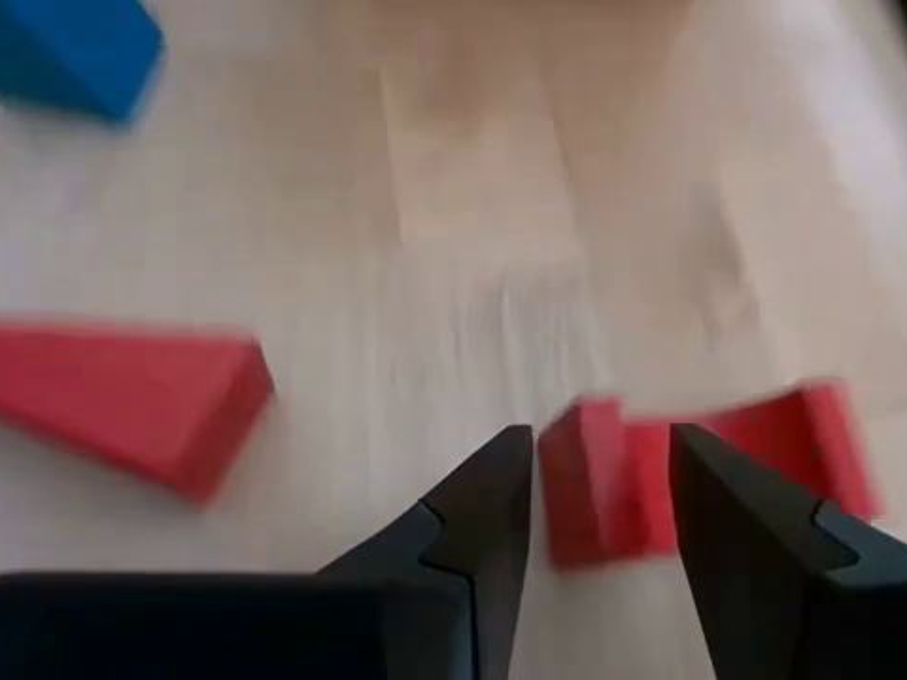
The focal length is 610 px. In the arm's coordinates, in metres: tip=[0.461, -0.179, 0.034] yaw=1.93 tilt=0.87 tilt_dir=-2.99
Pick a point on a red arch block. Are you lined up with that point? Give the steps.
Red arch block: at (649, 488)
Spot straight below the gripper: (595, 450)
Gap right in the image ≈ 0.012 m
Gap up in the image ≈ -0.005 m
Image right, in the arm's axes = (cos(yaw), sin(yaw)) = (cos(1.93), sin(1.93)) = (-0.352, 0.936)
Image up, in the arm's axes = (-sin(yaw), cos(yaw)) = (-0.936, -0.352)
Move = gap right × image right + gap up × image up = 0.012 × (-0.352, 0.936) + (-0.005) × (-0.936, -0.352) = (0.000, 0.013) m
Goal = tip + move = (0.461, -0.179) + (0.000, 0.013) = (0.461, -0.166) m
Length of the move = √(0.000² + 0.013²) = 0.013 m
Lined up (within 0.02 m)? 0.013 < 0.02, so yes
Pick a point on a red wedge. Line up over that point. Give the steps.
Red wedge: at (104, 395)
Spot straight below the gripper: (595, 450)
Gap right in the image ≈ -0.079 m
Gap up in the image ≈ 0.001 m
Image right, in the arm's axes = (cos(yaw), sin(yaw)) = (cos(1.93), sin(1.93)) = (-0.352, 0.936)
Image up, in the arm's axes = (-sin(yaw), cos(yaw)) = (-0.936, -0.352)
Move = gap right × image right + gap up × image up = -0.079 × (-0.352, 0.936) + 0.001 × (-0.936, -0.352) = (0.027, -0.074) m
Goal = tip + move = (0.461, -0.179) + (0.027, -0.074) = (0.488, -0.253) m
Length of the move = √(0.027² + (-0.074)²) = 0.079 m
Lined up before the move (within 0.02 m)? 0.079 ≥ 0.02, so no
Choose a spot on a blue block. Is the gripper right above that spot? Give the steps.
Blue block: at (57, 46)
Spot straight below the gripper: (595, 450)
Gap right in the image ≈ -0.111 m
Gap up in the image ≈ 0.075 m
Image right, in the arm's axes = (cos(yaw), sin(yaw)) = (cos(1.93), sin(1.93)) = (-0.352, 0.936)
Image up, in the arm's axes = (-sin(yaw), cos(yaw)) = (-0.936, -0.352)
Move = gap right × image right + gap up × image up = -0.111 × (-0.352, 0.936) + 0.075 × (-0.936, -0.352) = (-0.031, -0.130) m
Goal = tip + move = (0.461, -0.179) + (-0.031, -0.130) = (0.430, -0.309) m
Length of the move = √((-0.031)² + (-0.130)²) = 0.134 m
Lined up (within 0.02 m)? 0.134 ≥ 0.02, so no
